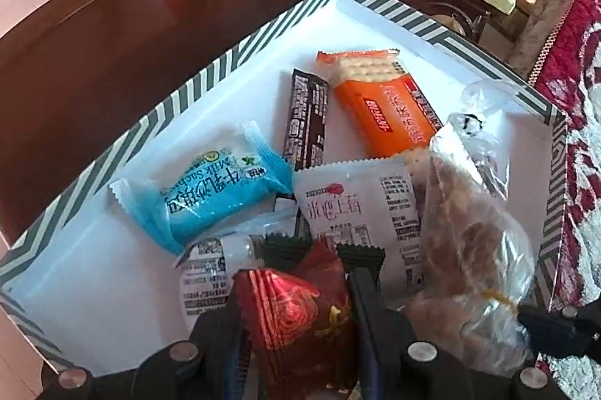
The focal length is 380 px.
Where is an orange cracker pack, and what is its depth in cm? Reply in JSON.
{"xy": [396, 120], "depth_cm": 22.1}
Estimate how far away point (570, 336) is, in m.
0.113
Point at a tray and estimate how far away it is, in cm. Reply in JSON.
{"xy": [84, 282], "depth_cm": 15.1}
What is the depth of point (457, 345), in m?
0.121
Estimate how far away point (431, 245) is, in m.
0.138
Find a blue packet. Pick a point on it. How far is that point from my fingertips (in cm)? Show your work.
Where the fingertips would meet: pixel (300, 282), depth ≈ 13.1 cm
Blue packet: pixel (226, 180), depth ≈ 17.3 cm
Forward = object depth − fingertip depth = 17.3 − 13.1 = 4.2 cm
Right of the fingertips ≈ -3.4 cm
Down from the fingertips ≈ -3.7 cm
Straight-line distance = √(forward² + right² + down²) = √(4.2² + (-3.4)² + (-3.7)²) = 6.5 cm
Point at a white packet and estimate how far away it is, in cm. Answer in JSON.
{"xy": [362, 202], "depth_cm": 17.9}
